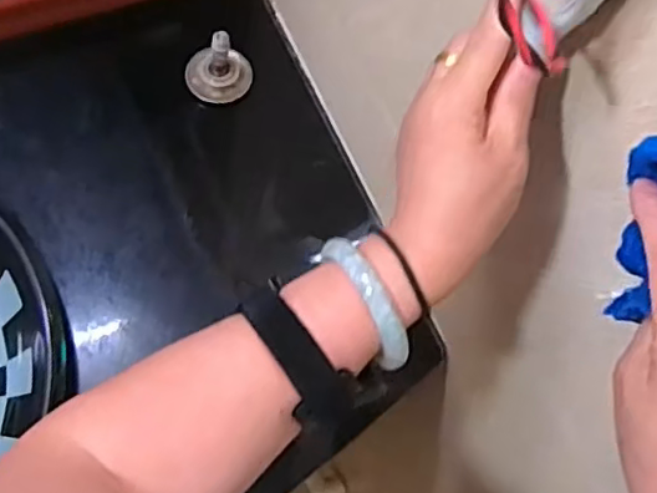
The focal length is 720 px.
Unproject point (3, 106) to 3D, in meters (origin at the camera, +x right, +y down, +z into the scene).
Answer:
(-0.323, -0.138, 0.663)

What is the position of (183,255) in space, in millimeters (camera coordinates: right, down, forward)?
(-131, 8, 639)

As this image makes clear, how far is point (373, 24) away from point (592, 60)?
0.859 ft

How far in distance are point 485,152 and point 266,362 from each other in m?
0.142

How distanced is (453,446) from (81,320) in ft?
1.163

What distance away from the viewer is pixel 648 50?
13.94 inches

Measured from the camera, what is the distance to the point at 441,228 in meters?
0.362

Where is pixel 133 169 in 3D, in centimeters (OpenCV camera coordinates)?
(-18.4, -7.2, 65.9)

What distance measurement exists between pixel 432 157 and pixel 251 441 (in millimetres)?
158

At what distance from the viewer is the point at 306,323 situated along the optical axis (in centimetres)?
35.9

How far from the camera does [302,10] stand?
2.302 ft

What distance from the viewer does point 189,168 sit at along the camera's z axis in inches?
26.14

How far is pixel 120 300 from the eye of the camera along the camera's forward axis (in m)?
0.616

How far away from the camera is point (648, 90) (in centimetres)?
36.5

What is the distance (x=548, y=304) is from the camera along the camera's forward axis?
49.9cm

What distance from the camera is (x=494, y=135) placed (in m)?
0.364
